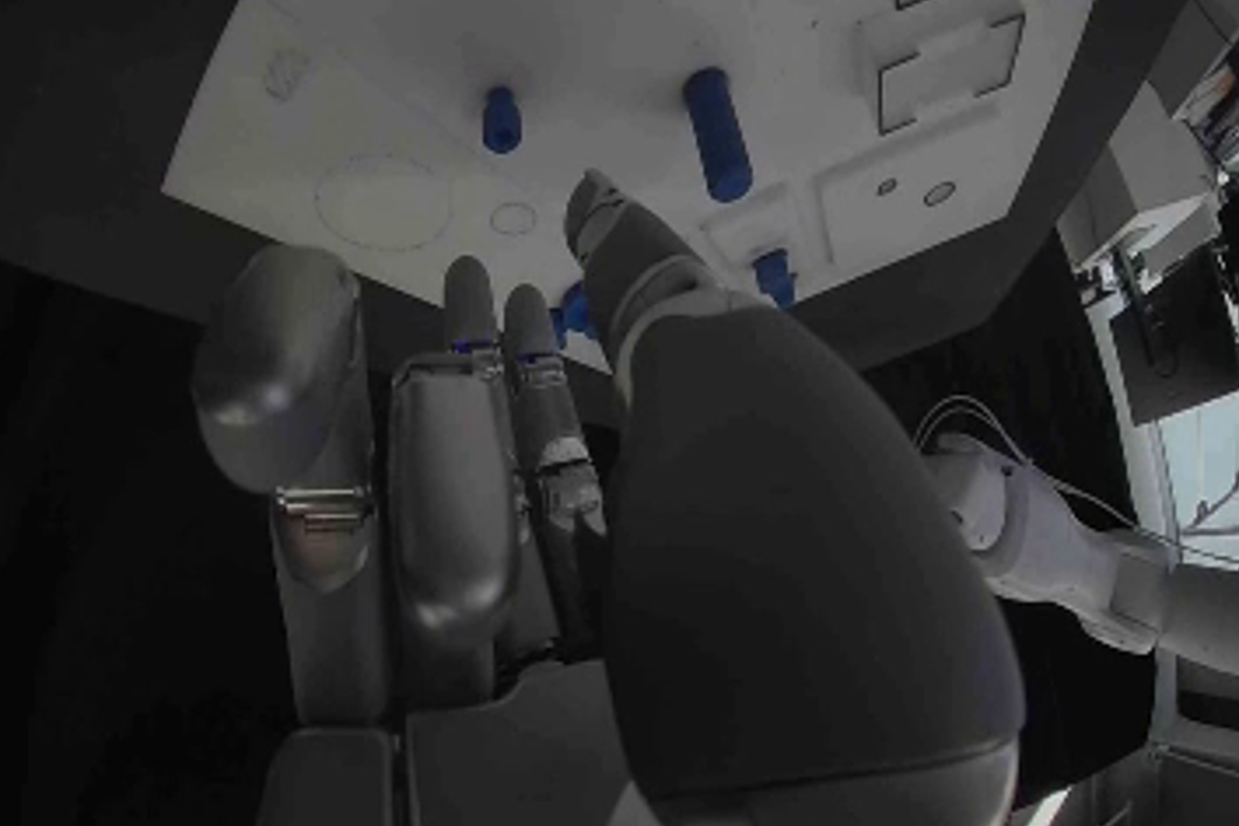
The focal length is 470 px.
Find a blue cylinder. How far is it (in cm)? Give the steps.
Location: (708, 99)
Edges: (703, 73), (734, 198)
Size in the image = √((734 − 703)² + (198 − 73)²) = 129 px
Actual size ≈ 3.9 cm
Depth = focal length × actual size ÷ size in the image = 470 × 3.9 ÷ 129 = 14.2 cm
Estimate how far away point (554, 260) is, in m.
0.251
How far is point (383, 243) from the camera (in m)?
0.205
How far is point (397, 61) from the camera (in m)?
0.118
